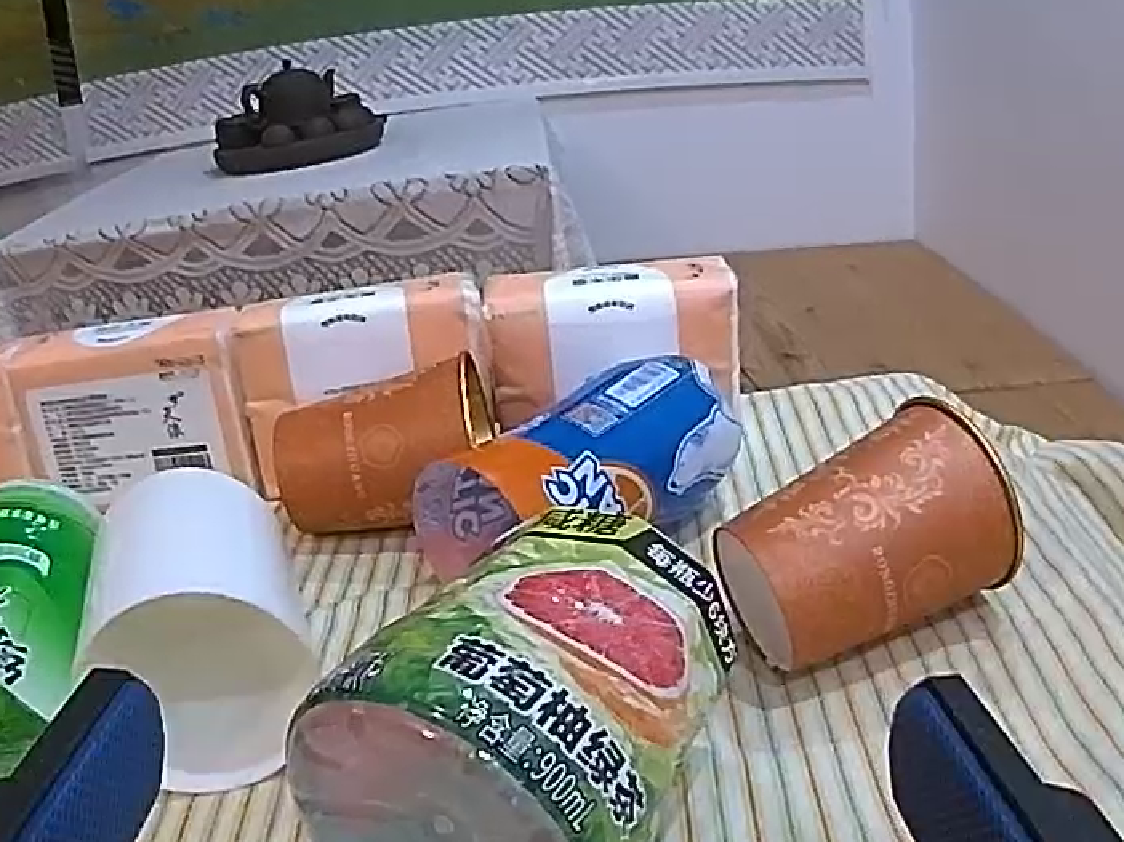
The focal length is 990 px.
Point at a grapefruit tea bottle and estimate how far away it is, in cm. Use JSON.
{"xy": [519, 740], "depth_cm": 18.5}
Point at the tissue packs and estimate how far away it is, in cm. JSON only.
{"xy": [364, 341], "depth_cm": 42.9}
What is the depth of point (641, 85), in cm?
170.1
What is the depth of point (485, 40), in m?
1.67
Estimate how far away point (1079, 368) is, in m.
1.23
